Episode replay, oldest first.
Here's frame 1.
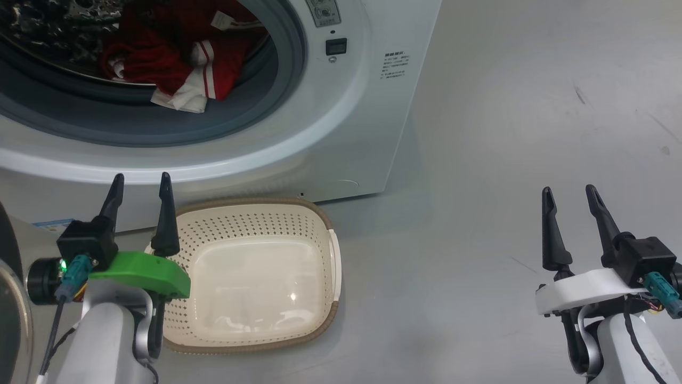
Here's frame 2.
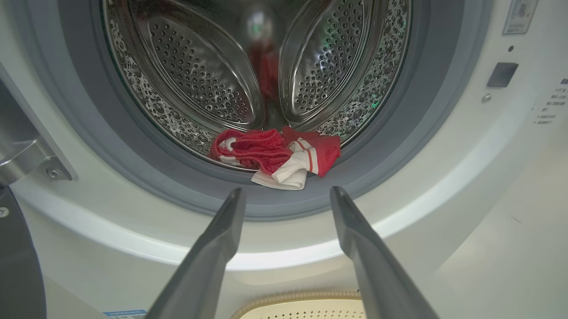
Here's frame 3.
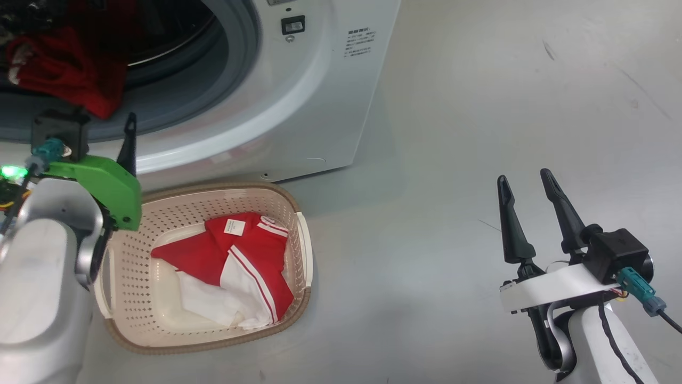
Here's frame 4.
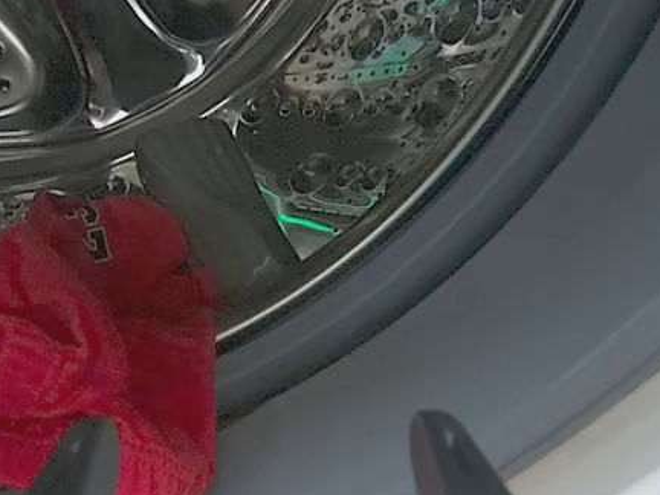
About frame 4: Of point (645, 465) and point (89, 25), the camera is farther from point (89, 25).
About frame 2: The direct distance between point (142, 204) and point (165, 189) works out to 1.2 inches.
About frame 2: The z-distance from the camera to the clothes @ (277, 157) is 11.0 inches.
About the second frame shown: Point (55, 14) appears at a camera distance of 4.7 inches.
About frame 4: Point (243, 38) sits 16.8 inches from the camera.
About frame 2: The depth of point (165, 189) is 8.2 inches.
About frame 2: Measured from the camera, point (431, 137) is 7.8 inches away.
